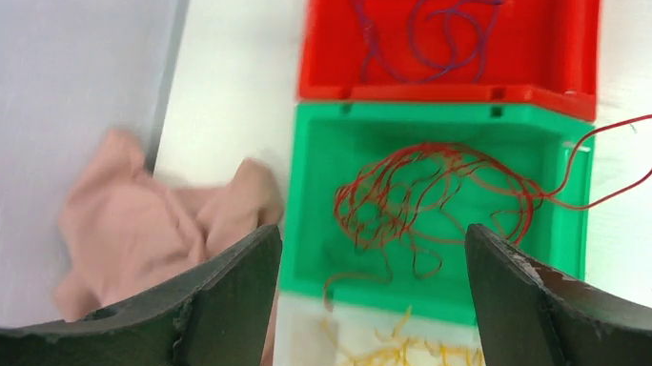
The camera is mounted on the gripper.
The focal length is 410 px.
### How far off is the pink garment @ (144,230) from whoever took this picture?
Estimated at 34.7 cm.

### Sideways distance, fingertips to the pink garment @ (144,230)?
Roughly 19.5 cm to the left.

